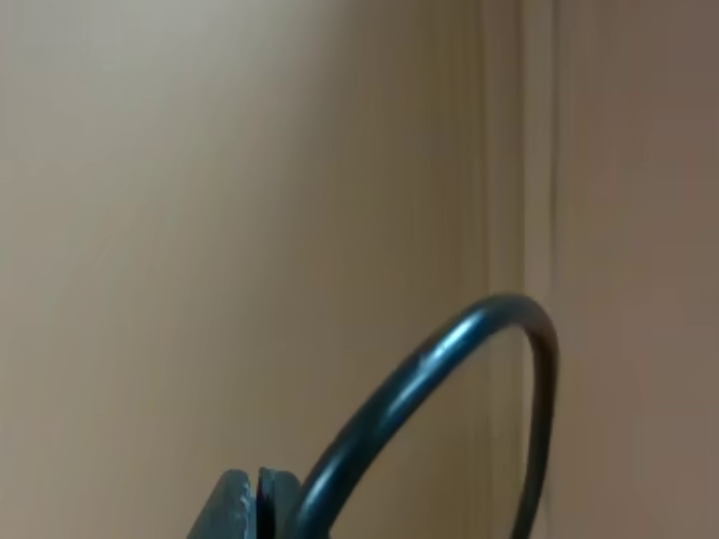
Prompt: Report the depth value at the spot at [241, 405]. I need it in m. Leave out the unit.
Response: 0.445

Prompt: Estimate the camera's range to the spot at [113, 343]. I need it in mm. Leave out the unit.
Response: 382

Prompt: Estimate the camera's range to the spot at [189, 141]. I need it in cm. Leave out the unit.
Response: 37.8

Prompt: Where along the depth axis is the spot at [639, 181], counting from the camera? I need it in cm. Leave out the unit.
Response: 46.1

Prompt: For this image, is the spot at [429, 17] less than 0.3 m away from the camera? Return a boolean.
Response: false

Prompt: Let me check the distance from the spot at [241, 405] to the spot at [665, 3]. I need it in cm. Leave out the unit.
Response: 37.2

